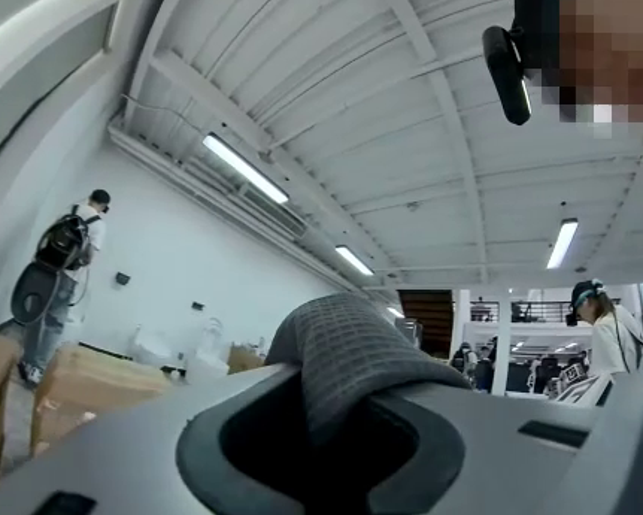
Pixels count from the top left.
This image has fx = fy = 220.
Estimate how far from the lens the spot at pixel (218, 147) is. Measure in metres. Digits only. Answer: 1.98
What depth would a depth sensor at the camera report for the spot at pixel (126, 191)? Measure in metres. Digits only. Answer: 2.27
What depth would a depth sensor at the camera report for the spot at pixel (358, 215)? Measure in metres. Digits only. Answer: 3.13
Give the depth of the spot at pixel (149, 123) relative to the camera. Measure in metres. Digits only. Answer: 2.16
